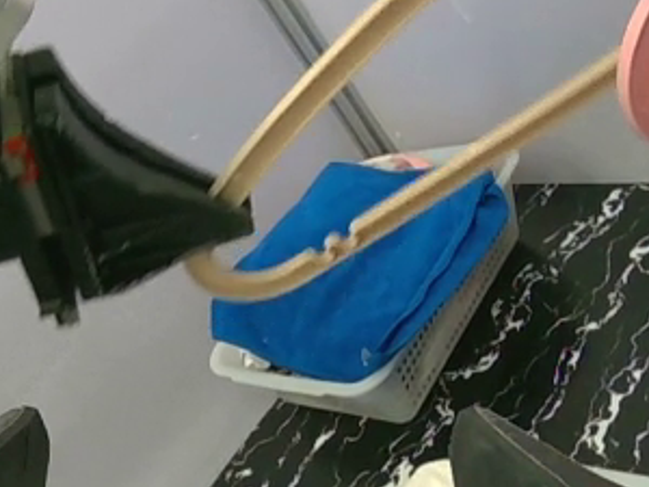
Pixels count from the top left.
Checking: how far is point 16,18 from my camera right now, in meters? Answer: 0.285 m or so.
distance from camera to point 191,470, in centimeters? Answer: The camera is 97.0 cm from point 191,470.
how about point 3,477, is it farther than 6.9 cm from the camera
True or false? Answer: True
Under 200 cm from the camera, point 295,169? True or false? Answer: True
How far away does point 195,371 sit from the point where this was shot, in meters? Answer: Approximately 1.005 m.
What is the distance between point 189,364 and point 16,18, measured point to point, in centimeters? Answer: 74.8 cm or so.
